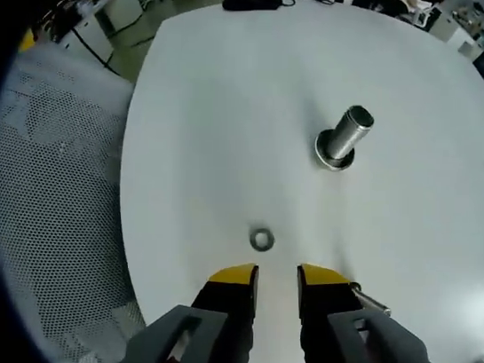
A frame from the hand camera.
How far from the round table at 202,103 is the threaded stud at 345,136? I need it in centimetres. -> around 14.0 centimetres
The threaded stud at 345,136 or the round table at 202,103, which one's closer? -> the threaded stud
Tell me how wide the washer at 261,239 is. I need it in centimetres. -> around 1.9 centimetres
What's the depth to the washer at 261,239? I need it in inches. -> around 5.6 inches
